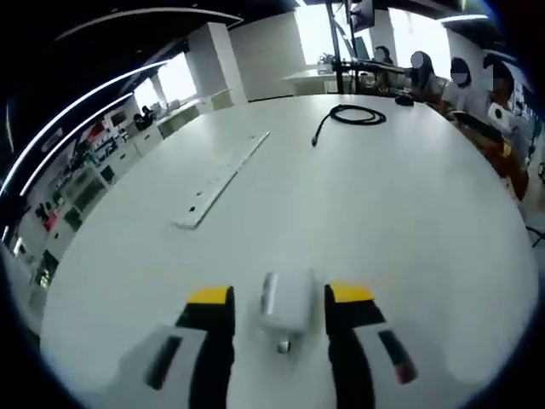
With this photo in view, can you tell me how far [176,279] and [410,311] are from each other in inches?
9.32

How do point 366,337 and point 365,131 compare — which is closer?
point 366,337

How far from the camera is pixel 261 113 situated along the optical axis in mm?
575

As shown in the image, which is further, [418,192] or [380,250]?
[418,192]

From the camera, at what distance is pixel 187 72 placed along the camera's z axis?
12.816 feet

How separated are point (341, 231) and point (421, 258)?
3.65 inches

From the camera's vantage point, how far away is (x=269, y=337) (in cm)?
11.4

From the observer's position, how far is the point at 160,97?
4696 millimetres

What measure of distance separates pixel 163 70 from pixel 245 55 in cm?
299.5

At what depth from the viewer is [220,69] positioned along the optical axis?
309.9cm

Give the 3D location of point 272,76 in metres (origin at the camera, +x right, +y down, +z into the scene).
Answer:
(-0.107, -3.591, 4.146)

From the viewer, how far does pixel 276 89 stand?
439.8cm

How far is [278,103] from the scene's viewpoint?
648 mm

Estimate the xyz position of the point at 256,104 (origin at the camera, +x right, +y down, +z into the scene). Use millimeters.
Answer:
(-87, -452, 727)

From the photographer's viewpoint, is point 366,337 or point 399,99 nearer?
point 366,337

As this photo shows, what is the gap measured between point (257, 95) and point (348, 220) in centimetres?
561.2

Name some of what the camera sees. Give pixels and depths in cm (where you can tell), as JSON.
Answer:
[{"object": "white desk", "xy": [375, 213], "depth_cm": 18.0}, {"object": "long white strip", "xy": [223, 179], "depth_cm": 29.5}, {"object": "black Type-C cable", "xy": [356, 115]}, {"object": "white charger adapter", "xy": [286, 307], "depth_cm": 10.7}]

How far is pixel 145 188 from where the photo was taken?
36.8 centimetres
